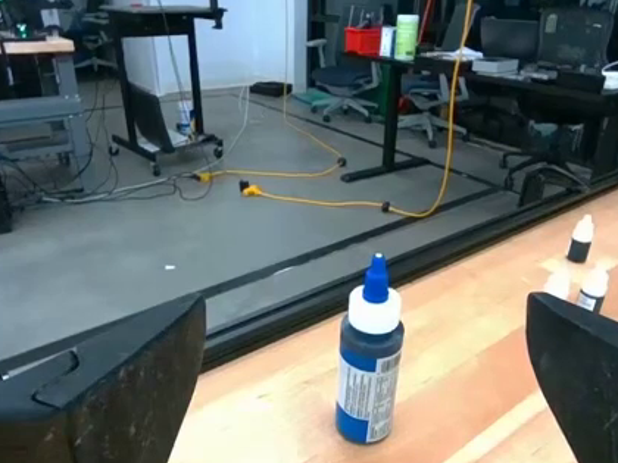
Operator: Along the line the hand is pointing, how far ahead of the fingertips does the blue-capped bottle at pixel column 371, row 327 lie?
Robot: roughly 11.7cm
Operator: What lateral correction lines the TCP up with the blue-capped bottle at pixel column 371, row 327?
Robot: 1.3cm right
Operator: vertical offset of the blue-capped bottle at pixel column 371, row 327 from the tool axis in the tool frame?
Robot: 7.2cm down
